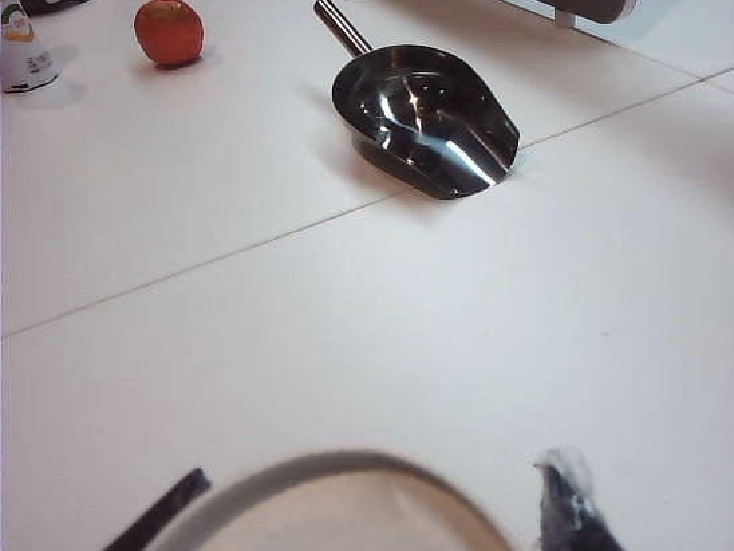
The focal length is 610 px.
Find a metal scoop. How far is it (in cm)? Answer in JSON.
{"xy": [429, 119], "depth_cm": 49.9}
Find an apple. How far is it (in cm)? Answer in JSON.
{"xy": [169, 31], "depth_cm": 65.2}
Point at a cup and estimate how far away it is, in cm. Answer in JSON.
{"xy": [336, 514], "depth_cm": 26.3}
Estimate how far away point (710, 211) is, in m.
0.412
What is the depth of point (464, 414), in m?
0.298
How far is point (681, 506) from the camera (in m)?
0.253
